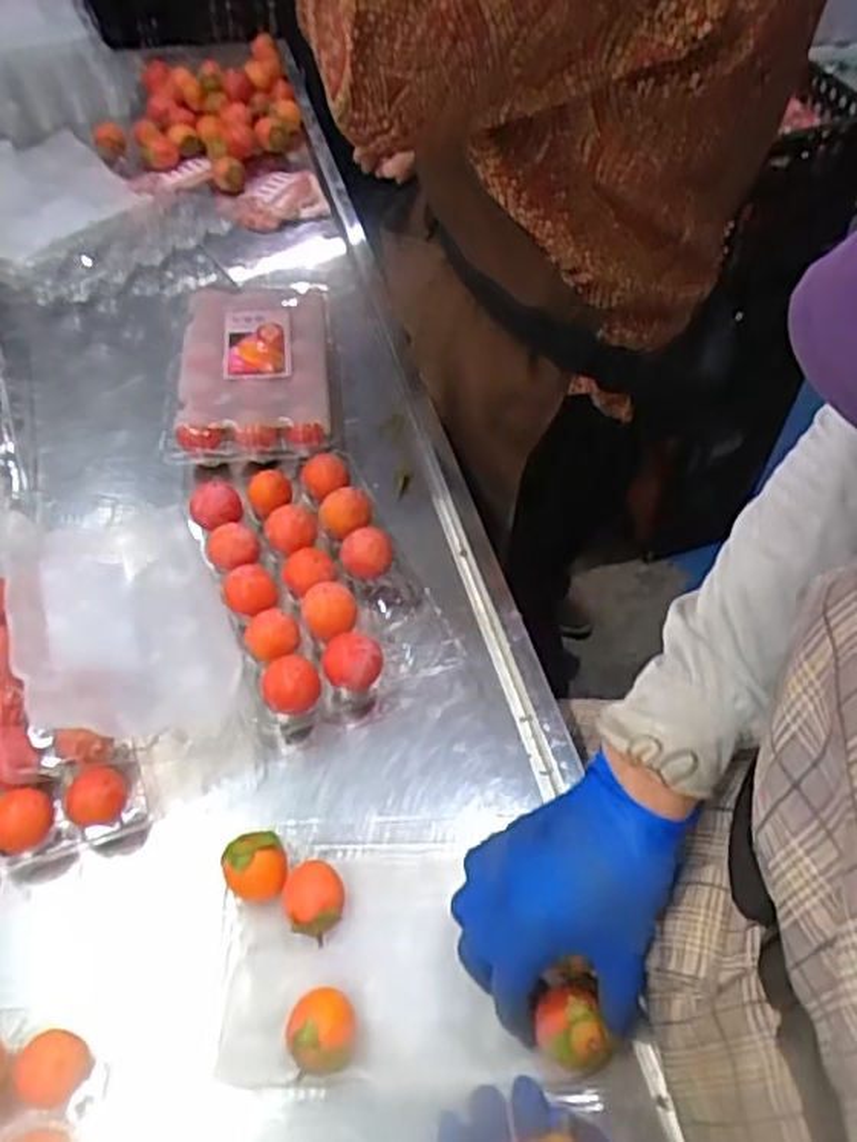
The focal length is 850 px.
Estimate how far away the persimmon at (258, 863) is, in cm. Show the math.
Edge pixels: (256, 831), (256, 904)
Actual span: about 4.3 cm
Span in pixels = 904 - 831 = 73 px
Depth = focal length * actual span / span in pixels = 850 * 4.3 / 73 = 50.1 cm
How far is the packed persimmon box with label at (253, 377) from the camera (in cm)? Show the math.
Edge pixels: (255, 289), (255, 460)
Actual span: about 15.2 cm
Span in pixels = 460 - 289 = 171 px
Depth = focal length * actual span / span in pixels = 850 * 15.2 / 171 = 75.6 cm
